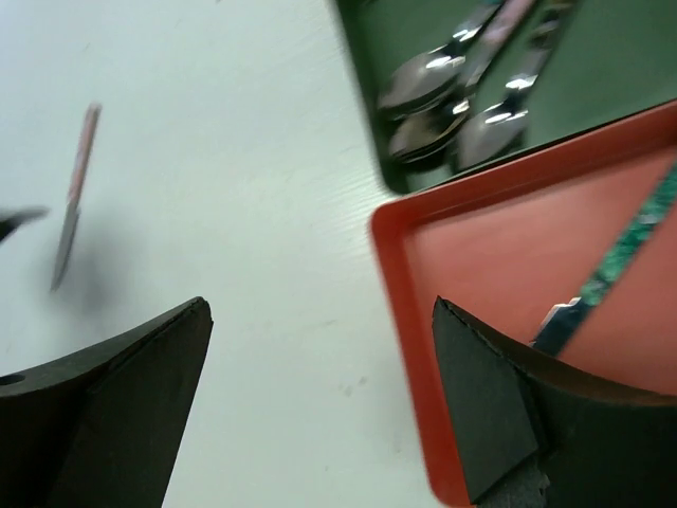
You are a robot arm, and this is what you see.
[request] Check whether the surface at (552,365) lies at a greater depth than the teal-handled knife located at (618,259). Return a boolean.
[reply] False
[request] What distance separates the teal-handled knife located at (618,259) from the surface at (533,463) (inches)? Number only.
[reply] 8.8
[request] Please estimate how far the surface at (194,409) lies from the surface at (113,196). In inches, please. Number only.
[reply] 9.9
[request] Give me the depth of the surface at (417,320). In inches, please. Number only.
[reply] 11.7
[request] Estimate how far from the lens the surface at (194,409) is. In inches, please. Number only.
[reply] 16.0
